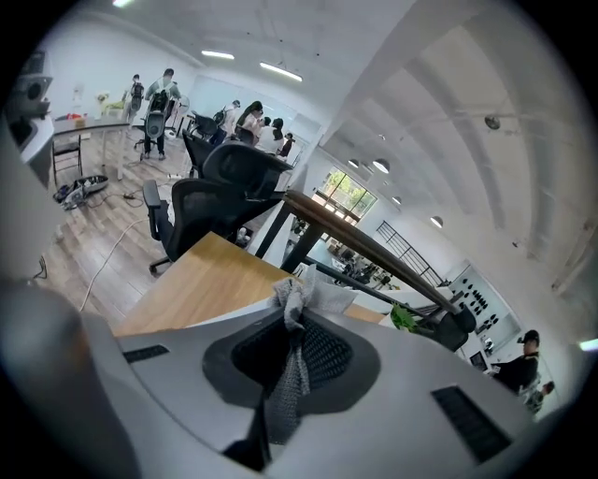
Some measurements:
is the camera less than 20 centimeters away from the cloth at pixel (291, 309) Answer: Yep
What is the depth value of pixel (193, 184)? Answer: Close to 35.2 centimeters.
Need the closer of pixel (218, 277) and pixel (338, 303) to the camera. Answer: Pixel (338, 303) is nearer the lens.
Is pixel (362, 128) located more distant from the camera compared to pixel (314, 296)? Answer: Yep
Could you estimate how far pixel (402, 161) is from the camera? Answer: The depth is 390.1 centimeters.
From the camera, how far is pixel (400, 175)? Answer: Looks like 463.0 centimeters.
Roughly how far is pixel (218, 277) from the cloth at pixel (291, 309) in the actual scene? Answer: roughly 37.2 centimeters
